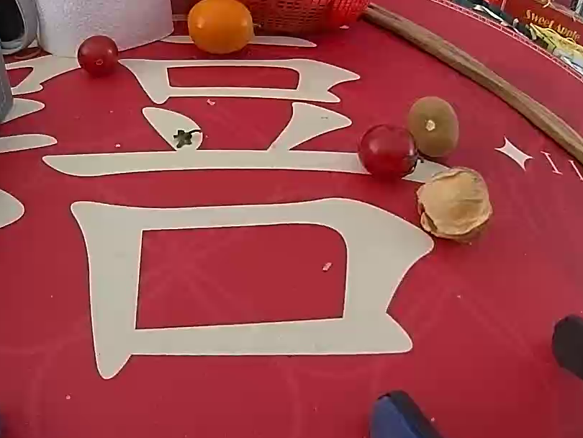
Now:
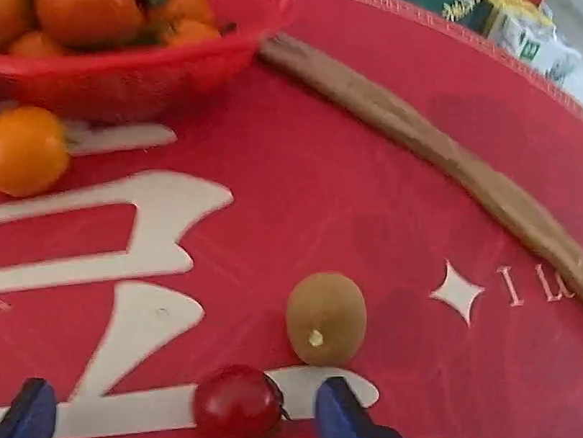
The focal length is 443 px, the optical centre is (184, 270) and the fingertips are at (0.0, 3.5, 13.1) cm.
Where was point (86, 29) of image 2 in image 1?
out of view
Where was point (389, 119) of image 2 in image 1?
[457, 59]
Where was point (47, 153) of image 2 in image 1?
[241, 27]
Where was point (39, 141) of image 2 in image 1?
[237, 18]
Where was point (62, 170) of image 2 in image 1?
[245, 45]
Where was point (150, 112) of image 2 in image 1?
[298, 28]
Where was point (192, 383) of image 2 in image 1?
[348, 151]
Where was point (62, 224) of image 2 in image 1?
[245, 72]
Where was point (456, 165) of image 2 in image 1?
[507, 92]
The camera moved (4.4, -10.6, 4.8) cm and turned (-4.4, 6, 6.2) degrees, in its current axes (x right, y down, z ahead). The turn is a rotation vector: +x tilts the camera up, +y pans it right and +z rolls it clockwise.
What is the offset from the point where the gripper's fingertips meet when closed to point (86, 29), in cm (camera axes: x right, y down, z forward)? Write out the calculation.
Match in image 1: out of view, so can't triangulate
Estimated depth ~ 15.4 cm
Right of the camera ~ -3.9 cm
Down from the camera ~ -9.5 cm
From the fingertips = (right, down, depth) - fingertips = (-3.9, -9.5, 15.4) - (0.0, 3.5, 13.1) = (-3.9, -13.0, 2.3) cm
Between the fingers? no
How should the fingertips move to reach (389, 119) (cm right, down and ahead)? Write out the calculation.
Match in image 1: (457, 59)
Lens distortion: too large to triangulate
Estimated depth ~ 19.1 cm
Right of the camera ~ 10.0 cm
Down from the camera ~ -7.3 cm
From the fingertips = (right, down, depth) - fingertips = (10.0, -7.3, 19.1) - (0.0, 3.5, 13.1) = (10.0, -10.8, 6.0) cm
Between the fingers? no
